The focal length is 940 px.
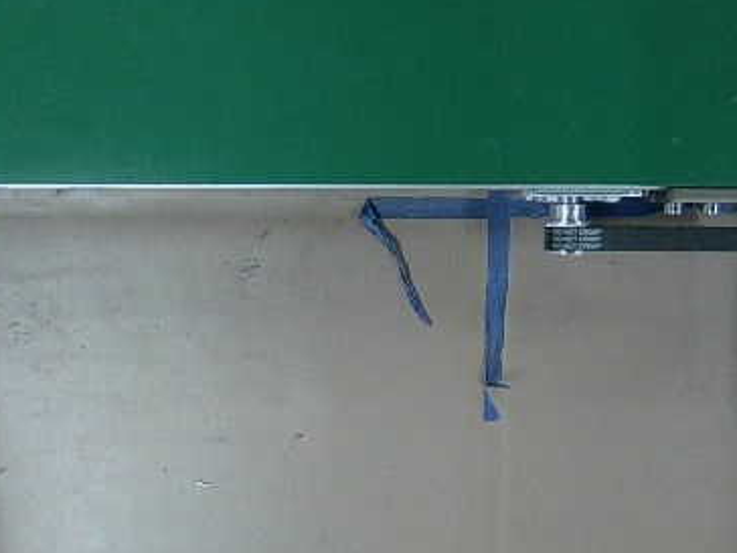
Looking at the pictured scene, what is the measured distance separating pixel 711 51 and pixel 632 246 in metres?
0.08

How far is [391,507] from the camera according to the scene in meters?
0.45

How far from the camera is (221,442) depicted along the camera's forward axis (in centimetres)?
45.3

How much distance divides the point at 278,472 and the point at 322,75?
0.19m

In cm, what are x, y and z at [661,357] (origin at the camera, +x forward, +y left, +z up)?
(44.5, -13.9, -3.8)

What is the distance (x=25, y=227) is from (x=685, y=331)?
0.32m

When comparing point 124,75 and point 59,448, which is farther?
point 59,448

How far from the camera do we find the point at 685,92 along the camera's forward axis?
0.37 metres

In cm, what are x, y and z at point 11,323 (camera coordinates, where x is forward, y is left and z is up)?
(45.1, 17.1, -2.2)

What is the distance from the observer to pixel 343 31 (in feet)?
1.22

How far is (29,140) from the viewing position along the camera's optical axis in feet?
1.24

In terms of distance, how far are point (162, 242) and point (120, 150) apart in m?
0.08

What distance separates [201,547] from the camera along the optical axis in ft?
1.50

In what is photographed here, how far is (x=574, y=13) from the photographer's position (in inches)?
14.52

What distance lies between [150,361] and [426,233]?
14.5 centimetres

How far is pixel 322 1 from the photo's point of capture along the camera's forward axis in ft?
1.22

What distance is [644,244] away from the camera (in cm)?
38.7

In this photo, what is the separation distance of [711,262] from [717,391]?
0.203 ft

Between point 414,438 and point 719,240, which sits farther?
point 414,438

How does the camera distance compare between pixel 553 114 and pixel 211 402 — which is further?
pixel 211 402

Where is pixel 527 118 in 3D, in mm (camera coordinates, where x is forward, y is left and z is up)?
(371, -62, 62)
